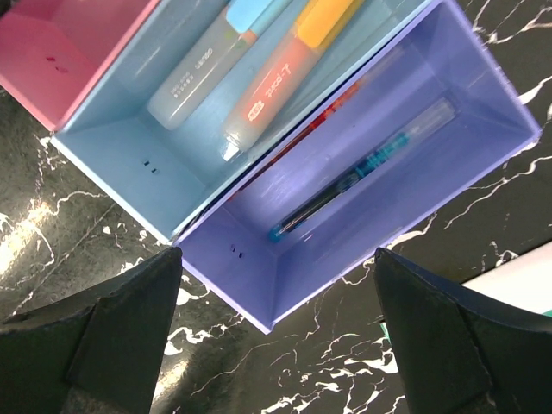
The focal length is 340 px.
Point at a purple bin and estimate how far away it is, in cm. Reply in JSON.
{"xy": [482, 95], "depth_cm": 15.9}
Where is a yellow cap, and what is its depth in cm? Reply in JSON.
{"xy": [322, 21], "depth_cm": 17.6}
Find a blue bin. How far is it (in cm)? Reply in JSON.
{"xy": [120, 137], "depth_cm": 19.4}
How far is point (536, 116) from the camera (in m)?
0.206
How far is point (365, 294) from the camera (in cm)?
26.6
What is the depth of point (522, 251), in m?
0.240
